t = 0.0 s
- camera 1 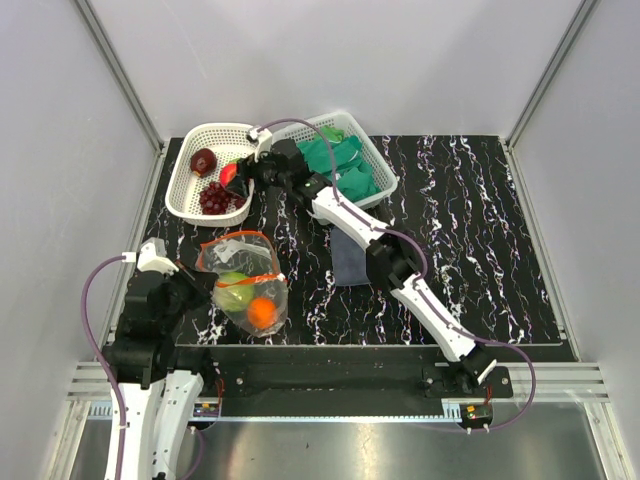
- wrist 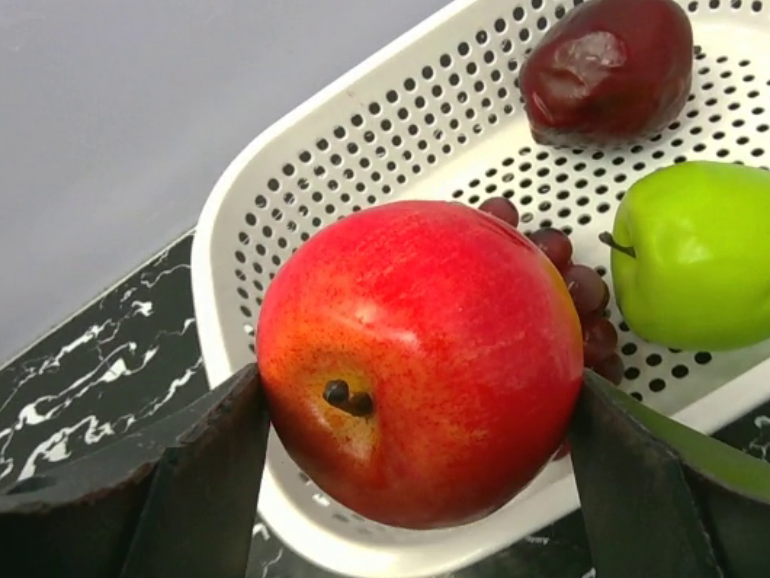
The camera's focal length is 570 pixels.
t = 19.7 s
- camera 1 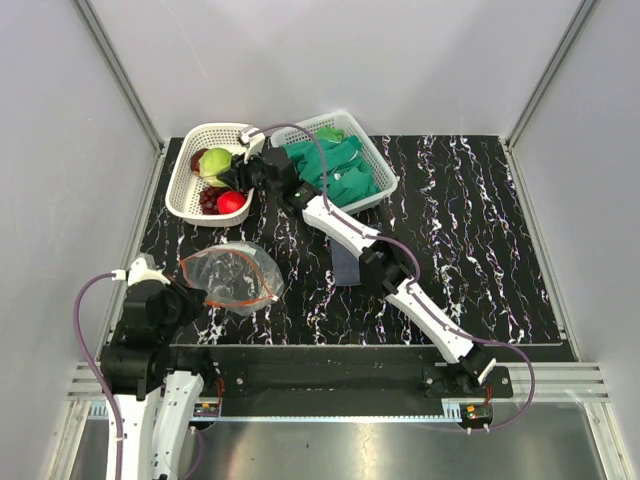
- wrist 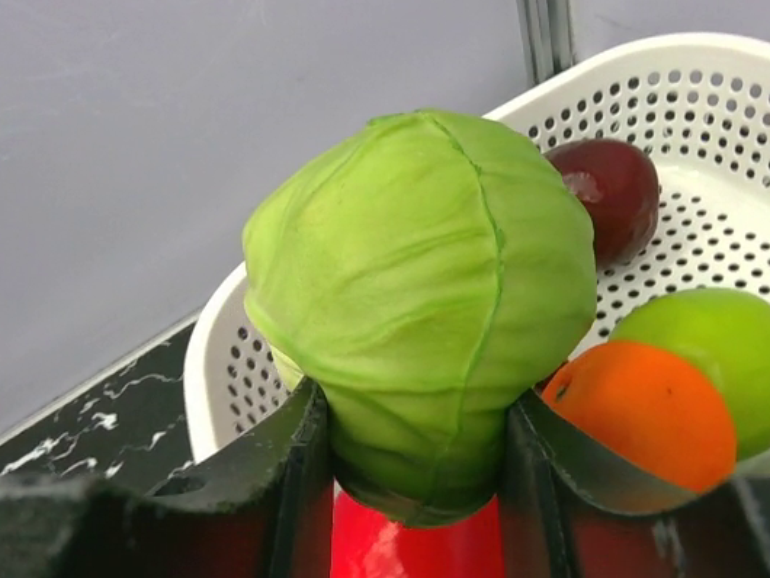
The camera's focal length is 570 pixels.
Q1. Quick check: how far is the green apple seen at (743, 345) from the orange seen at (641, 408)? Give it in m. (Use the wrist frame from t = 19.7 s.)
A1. approx. 0.067 meters

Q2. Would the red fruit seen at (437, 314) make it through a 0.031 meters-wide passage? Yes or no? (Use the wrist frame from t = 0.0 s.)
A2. no

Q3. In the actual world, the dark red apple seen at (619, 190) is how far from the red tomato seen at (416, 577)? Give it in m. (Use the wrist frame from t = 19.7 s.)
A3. approx. 0.213 meters

